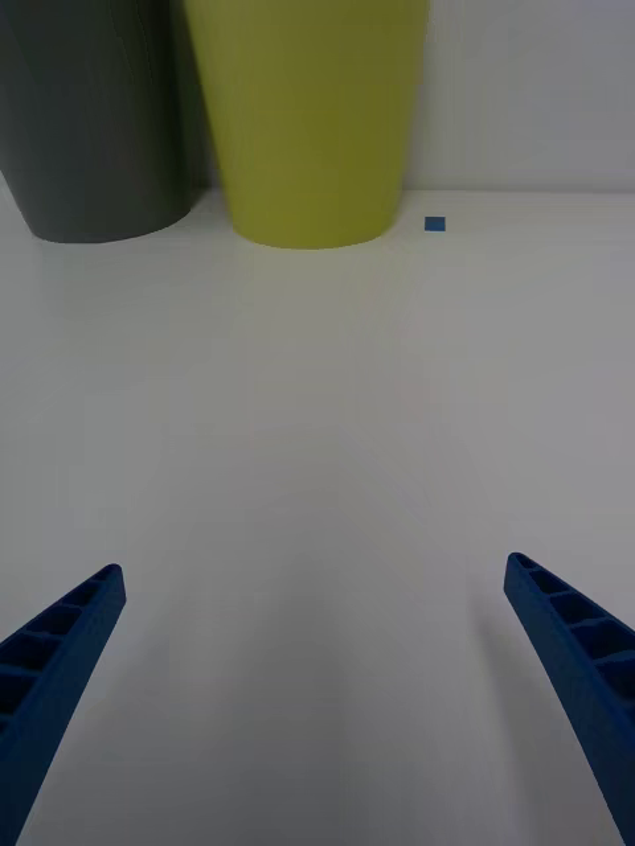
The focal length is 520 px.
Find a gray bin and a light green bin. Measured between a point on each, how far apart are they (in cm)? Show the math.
Gray bin: at (93, 120), depth ≈ 40.4 cm
Light green bin: at (311, 120), depth ≈ 37.2 cm
Difference across the image ≈ 17.3 cm
Depth difference = 40.4 - 37.2 = 3.2 cm
Straight-line distance = √(difference across the image² + depth difference²) = √(17.3² + 3.2²) = 17.6 cm
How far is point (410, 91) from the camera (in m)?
0.401
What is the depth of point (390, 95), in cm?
38.1
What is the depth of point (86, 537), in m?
0.211
